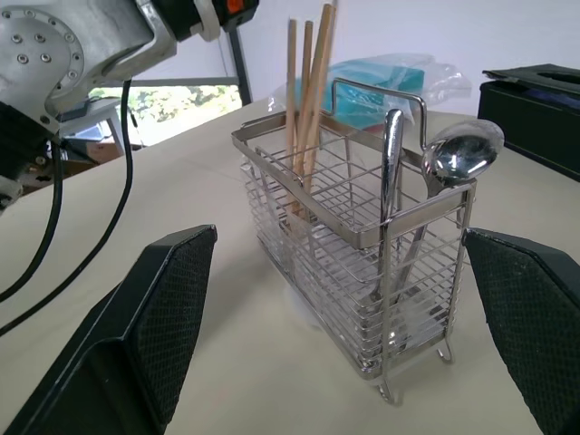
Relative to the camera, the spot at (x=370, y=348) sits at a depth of 231 mm.
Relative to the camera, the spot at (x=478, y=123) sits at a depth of 219 mm.
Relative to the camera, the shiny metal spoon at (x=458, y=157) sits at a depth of 210 mm.
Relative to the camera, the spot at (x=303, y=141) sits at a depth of 322 mm.
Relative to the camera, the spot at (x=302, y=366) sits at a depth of 273 mm.
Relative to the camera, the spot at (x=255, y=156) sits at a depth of 266 mm.
